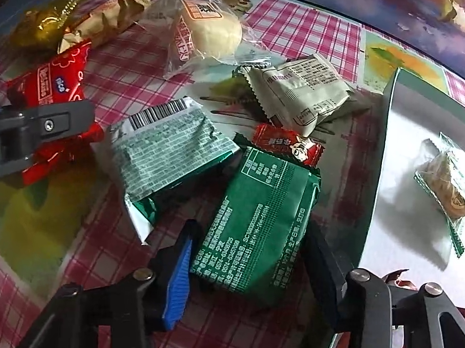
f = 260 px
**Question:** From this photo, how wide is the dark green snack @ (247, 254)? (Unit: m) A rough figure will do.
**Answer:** 0.04 meters

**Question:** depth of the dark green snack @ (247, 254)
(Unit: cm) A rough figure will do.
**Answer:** 10 centimeters

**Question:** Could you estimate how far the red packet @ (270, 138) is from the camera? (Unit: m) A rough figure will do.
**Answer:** 0.15 meters

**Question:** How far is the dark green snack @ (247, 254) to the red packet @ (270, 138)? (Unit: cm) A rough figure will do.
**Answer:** 7 centimeters

